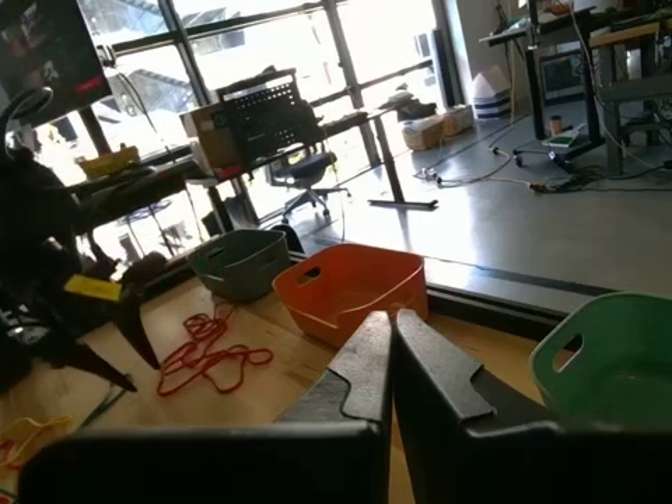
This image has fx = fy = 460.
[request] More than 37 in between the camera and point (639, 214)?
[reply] yep
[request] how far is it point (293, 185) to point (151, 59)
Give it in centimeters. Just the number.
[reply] 141.9
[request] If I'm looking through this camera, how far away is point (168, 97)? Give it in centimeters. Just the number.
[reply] 355.6
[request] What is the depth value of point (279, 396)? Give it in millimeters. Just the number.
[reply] 393
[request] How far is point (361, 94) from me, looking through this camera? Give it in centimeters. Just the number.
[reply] 463.3
